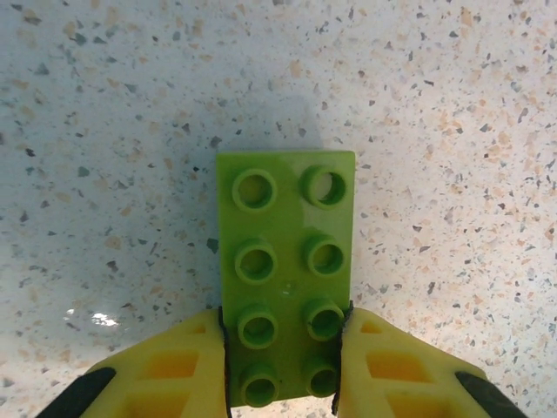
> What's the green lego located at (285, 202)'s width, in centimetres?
2.9 centimetres
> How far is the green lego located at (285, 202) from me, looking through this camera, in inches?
2.8 inches
